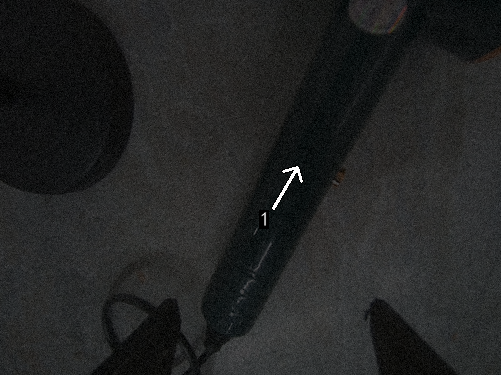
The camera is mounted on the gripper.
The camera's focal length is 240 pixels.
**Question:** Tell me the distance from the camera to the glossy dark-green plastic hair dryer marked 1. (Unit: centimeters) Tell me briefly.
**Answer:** Estimated at 10.8 cm.

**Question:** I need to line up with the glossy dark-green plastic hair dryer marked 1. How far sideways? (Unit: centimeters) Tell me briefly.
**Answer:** 1.0 cm to the right, roughly.

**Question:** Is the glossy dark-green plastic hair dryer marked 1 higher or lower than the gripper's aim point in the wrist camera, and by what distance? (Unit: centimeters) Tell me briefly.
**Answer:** Target offset 4.1 cm up.

